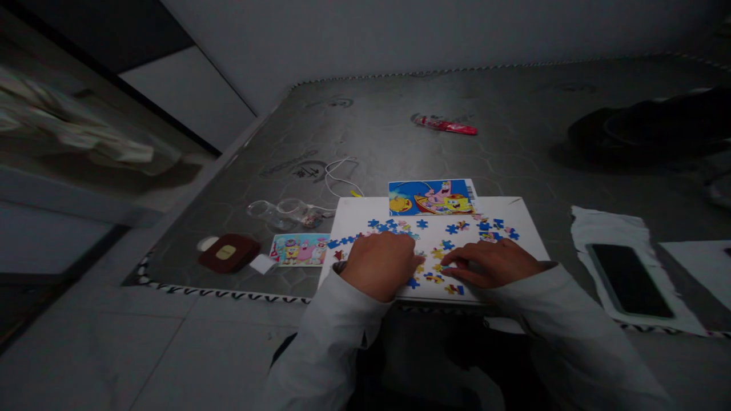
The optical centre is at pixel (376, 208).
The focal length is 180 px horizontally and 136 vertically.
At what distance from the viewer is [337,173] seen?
57.7 centimetres

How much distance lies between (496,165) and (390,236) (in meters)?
0.523

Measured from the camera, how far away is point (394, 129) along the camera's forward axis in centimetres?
70.3

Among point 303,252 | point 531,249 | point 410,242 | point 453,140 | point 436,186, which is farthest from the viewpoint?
point 453,140

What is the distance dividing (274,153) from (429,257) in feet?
2.388

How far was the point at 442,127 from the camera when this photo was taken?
658 millimetres

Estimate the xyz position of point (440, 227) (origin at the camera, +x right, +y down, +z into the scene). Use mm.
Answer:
(110, 44, 305)

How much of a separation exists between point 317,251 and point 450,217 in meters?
0.308

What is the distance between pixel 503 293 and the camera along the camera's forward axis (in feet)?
0.613

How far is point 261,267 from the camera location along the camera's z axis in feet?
1.315

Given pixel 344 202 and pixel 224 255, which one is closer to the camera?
pixel 344 202

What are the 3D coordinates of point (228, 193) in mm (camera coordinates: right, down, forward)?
(-492, -67, 588)

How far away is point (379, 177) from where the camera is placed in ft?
1.821

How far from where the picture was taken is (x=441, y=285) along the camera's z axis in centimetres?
25.7

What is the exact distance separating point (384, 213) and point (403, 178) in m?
0.266

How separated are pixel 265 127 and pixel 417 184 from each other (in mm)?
840

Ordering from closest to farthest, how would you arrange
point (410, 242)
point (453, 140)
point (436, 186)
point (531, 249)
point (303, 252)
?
point (410, 242)
point (531, 249)
point (436, 186)
point (303, 252)
point (453, 140)

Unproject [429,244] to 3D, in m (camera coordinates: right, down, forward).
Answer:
(0.086, 0.079, 0.291)

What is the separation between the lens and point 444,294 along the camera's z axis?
0.250m

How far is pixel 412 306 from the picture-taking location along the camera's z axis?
1.153ft

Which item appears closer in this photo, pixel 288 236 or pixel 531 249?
pixel 531 249

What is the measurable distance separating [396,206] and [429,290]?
18.3cm

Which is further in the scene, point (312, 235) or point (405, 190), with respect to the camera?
point (312, 235)
